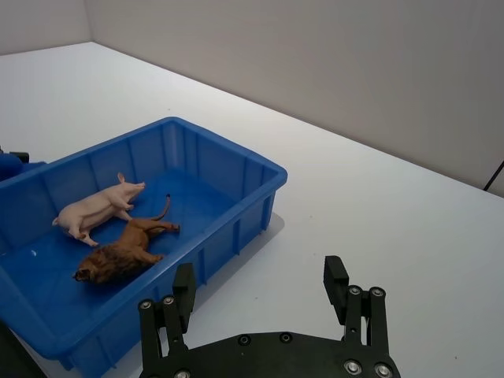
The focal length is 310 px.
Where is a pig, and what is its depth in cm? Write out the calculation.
Location: (84, 214)
Opposite edges: (70, 234), (138, 183)
Apparent span = sqrt((138 - 70)^2 + (234 - 183)^2) = 85 px
Physical span: about 8.5 cm
Depth = focal length * physical span / apparent span = 310 * 8.5 / 85 = 31.0 cm
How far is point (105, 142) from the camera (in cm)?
32.9
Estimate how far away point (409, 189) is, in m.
0.43
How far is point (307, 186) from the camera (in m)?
0.42
